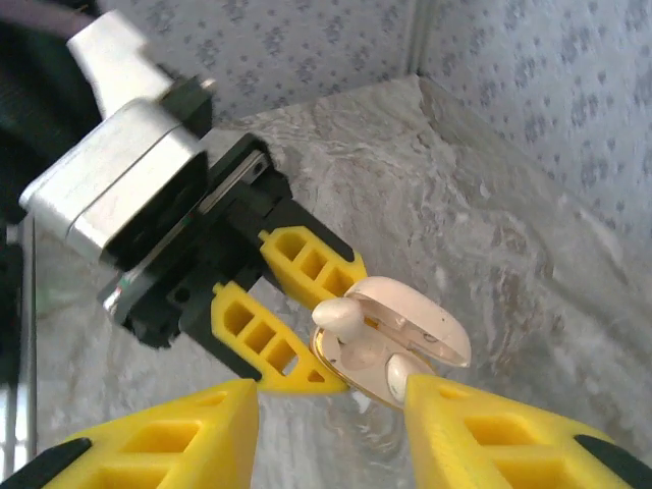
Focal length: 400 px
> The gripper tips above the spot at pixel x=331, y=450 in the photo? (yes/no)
Yes.
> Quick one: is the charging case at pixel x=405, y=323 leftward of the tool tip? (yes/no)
No
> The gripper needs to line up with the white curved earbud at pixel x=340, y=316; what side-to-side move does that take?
For the white curved earbud at pixel x=340, y=316: 0.4 cm right.
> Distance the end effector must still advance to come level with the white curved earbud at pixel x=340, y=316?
5.6 cm forward.
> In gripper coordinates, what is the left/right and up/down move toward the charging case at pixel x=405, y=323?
In the gripper frame, pointing the fingers straight at the charging case at pixel x=405, y=323 calls for a shift of 3.0 cm right and 2.5 cm down.
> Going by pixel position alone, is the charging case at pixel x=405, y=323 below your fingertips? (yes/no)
No.
